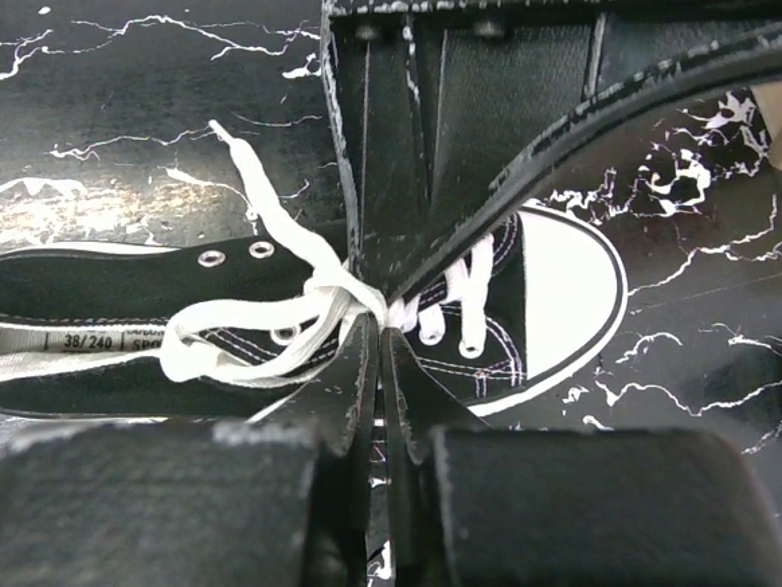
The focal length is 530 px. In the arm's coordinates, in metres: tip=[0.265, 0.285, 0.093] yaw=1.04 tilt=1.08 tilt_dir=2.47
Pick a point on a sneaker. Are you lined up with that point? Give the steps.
Sneaker: at (26, 339)
Spot straight below the gripper: (379, 338)
Gap right in the picture ≈ -0.098 m
Gap up in the picture ≈ 0.001 m
Picture right, in the arm's axes = (cos(yaw), sin(yaw)) = (cos(1.04), sin(1.04)) = (0.506, 0.862)
Picture up, in the arm's axes = (-sin(yaw), cos(yaw)) = (-0.862, 0.506)
Move = gap right × picture right + gap up × picture up = -0.098 × (0.506, 0.862) + 0.001 × (-0.862, 0.506) = (-0.050, -0.084) m
New position = tip + move = (0.265, 0.285) + (-0.050, -0.084) = (0.215, 0.201) m
Length of the move = √((-0.050)² + (-0.084)²) = 0.098 m
Lined up (within 0.02 m)? 0.098 ≥ 0.02, so no
